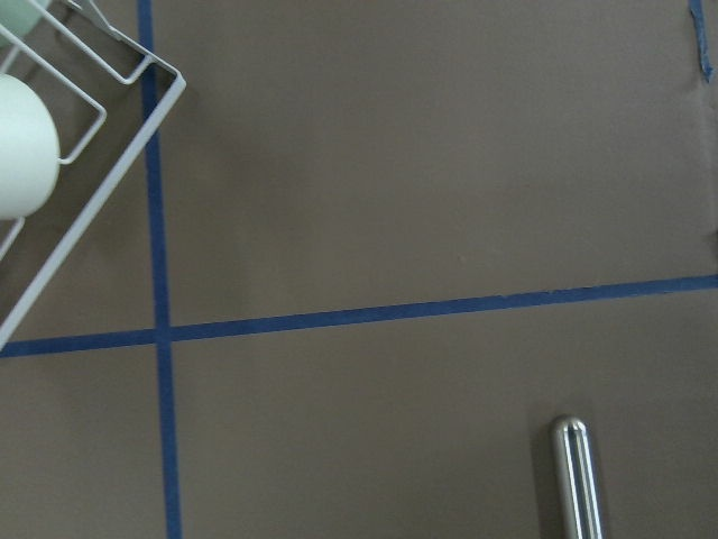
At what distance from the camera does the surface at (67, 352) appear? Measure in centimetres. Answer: 34.7 cm
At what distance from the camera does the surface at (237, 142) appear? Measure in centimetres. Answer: 36.1 cm
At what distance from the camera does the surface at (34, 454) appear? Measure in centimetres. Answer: 34.3 cm
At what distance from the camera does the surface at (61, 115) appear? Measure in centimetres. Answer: 35.4 cm
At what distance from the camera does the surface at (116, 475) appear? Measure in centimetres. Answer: 34.5 cm
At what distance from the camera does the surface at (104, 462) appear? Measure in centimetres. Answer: 34.5 cm
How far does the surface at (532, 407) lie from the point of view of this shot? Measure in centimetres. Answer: 36.4 cm
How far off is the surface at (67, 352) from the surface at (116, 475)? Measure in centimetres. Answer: 8.8 cm
